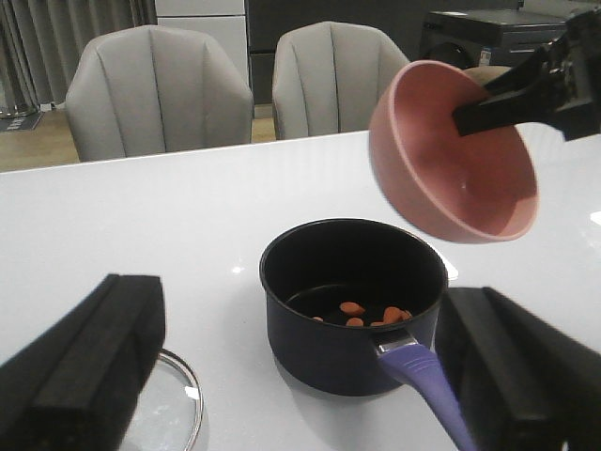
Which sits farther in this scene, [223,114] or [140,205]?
[223,114]

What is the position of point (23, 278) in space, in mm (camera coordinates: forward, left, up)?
(535, 321, -85)

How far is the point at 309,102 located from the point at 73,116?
603 mm

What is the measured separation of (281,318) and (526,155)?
222 mm

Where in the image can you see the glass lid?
[164, 404]

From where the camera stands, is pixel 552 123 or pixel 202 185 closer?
pixel 552 123

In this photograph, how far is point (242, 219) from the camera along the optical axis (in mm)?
655

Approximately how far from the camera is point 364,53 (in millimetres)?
1327

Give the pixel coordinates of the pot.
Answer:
[325,352]

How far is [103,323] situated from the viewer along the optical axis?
0.275 ft

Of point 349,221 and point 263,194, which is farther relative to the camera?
point 263,194

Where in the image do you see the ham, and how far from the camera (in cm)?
[350, 308], 47.1 cm

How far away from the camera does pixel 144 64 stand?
1.191m

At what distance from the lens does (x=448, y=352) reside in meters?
0.095

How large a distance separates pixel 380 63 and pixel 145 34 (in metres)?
0.646

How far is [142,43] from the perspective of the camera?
46.81 inches

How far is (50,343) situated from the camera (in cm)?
7.8

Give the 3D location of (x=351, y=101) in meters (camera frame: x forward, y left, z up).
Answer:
(1.355, -0.148, 0.304)

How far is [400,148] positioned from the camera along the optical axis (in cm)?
25.7

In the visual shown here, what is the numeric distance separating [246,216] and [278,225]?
5.4 cm
